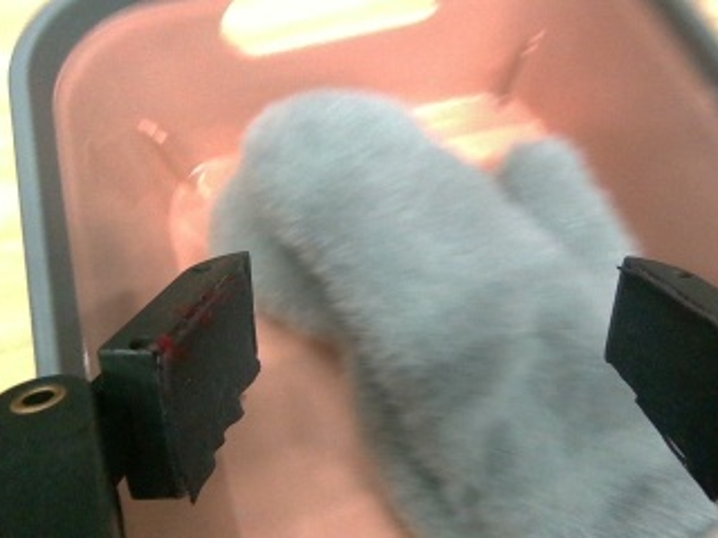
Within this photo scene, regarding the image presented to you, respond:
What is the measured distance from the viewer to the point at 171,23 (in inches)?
6.31

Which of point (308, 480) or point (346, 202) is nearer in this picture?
point (346, 202)

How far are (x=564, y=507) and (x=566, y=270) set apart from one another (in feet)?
0.22

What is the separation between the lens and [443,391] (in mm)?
137

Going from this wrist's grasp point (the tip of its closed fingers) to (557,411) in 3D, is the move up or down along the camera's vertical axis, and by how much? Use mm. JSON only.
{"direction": "down", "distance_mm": 33}

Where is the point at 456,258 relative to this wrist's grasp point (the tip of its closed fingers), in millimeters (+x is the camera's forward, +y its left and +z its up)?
(30, -12, 11)

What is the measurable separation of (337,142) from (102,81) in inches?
3.08

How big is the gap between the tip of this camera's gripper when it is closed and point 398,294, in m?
0.03

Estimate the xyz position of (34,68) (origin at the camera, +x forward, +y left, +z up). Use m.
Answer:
(0.141, 0.090, 0.056)

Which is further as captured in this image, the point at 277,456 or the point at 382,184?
the point at 277,456

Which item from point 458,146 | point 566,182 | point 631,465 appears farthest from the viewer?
point 458,146

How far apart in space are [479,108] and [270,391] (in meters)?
0.16

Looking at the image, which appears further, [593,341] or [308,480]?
[308,480]

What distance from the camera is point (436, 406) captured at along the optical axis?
0.452 ft

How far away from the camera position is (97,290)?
133 millimetres

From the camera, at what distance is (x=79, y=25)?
0.490ft

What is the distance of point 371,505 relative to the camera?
16.7 cm

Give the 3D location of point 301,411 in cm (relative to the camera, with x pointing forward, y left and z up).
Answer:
(17.9, 2.0, -5.2)

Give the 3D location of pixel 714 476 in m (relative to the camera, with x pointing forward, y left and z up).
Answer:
(0.068, -0.053, -0.031)

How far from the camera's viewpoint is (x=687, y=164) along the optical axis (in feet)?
0.51

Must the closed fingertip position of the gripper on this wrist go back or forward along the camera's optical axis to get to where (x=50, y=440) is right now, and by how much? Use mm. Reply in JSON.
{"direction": "back", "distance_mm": 58}

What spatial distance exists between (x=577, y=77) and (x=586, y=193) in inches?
2.35

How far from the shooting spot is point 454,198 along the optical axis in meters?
0.15

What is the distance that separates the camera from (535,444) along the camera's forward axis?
0.14 metres

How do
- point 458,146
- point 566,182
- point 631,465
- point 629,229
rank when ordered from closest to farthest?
point 631,465, point 566,182, point 629,229, point 458,146

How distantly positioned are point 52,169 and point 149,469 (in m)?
0.10

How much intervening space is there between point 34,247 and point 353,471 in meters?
0.12
